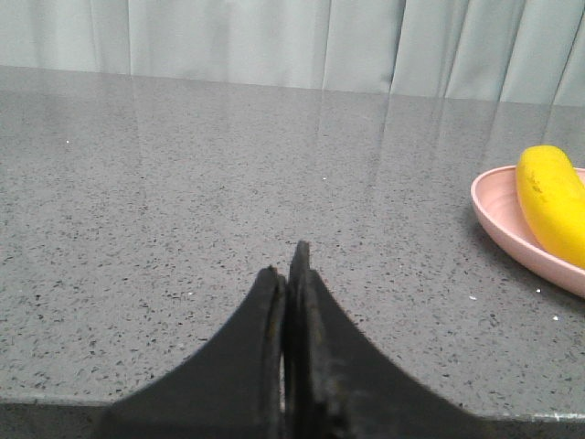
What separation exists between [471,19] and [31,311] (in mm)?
728

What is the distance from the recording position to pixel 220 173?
0.398m

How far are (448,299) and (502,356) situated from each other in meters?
0.044

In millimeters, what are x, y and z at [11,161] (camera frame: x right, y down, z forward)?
(-245, -33, 392)

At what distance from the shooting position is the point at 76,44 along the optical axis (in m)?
0.724

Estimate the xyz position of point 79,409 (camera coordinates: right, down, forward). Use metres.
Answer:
(-0.084, 0.082, 0.178)

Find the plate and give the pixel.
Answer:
(512, 229)

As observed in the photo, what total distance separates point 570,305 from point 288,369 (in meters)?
0.222

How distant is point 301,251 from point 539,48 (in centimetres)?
78.0

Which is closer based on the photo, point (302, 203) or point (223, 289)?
point (223, 289)

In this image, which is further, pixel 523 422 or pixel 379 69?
pixel 379 69

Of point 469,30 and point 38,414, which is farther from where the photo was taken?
point 469,30

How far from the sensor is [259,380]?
6.5cm

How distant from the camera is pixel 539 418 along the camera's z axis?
0.612ft

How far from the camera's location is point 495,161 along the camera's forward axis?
0.482m

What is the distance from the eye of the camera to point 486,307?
25.1 centimetres

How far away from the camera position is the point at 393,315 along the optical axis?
23.9 centimetres

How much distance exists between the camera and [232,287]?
0.251 metres
